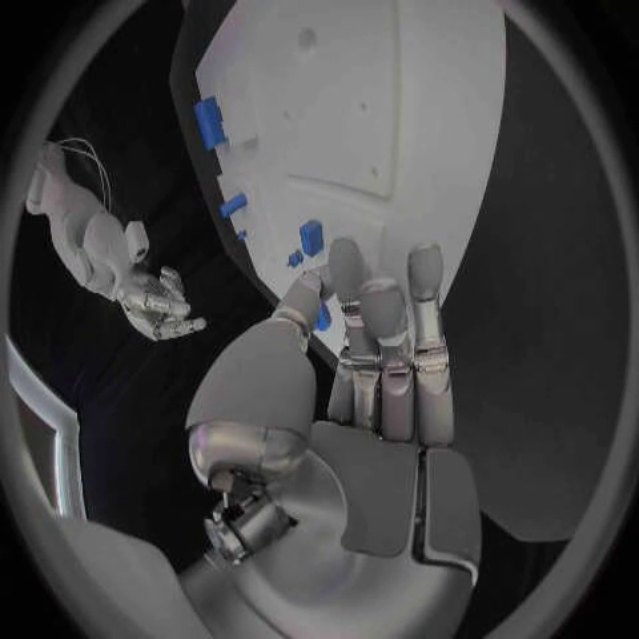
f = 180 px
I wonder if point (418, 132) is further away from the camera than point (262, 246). No
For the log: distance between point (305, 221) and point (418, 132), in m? approx 0.12m
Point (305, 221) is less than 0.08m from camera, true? No
